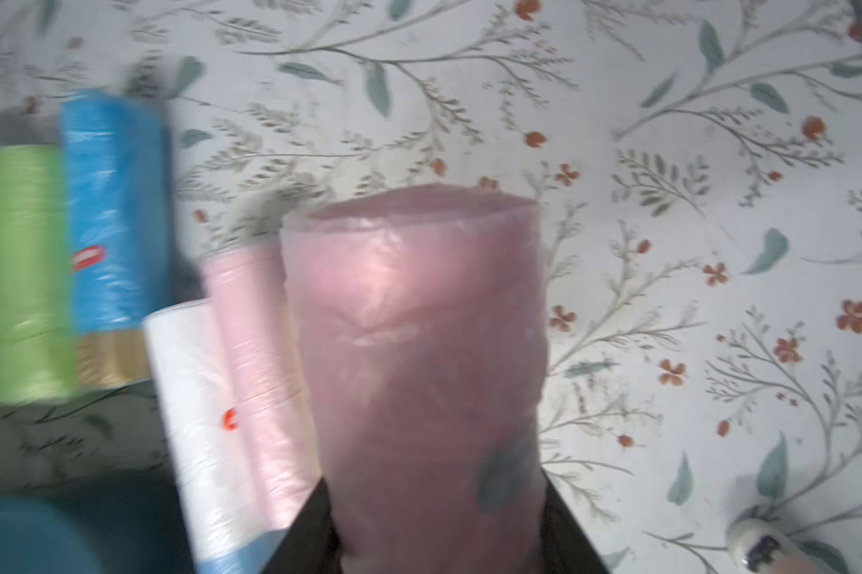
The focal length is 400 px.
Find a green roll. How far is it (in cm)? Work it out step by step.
Location: (32, 351)
Opposite edges: (17, 145), (34, 400)
Span in pixels = √((34 − 17)² + (400 − 145)²) = 256 px
True span ≈ 13.2 cm
Distance = focal length × true span / span in pixels = 400 × 13.2 / 256 = 20.6 cm
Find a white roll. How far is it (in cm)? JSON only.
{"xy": [232, 545], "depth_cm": 19.6}
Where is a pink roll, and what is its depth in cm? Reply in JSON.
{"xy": [244, 275], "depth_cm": 19.9}
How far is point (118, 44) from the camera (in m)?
0.27
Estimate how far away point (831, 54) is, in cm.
21.2
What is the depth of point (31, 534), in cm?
17.9
